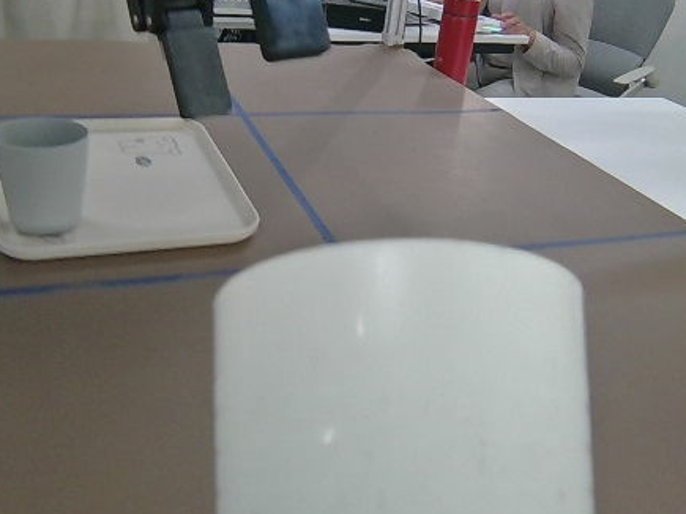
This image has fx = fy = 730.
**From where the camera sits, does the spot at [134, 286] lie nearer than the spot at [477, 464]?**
no

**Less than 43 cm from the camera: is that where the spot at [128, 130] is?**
no

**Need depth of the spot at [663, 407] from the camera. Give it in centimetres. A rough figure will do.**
50 cm

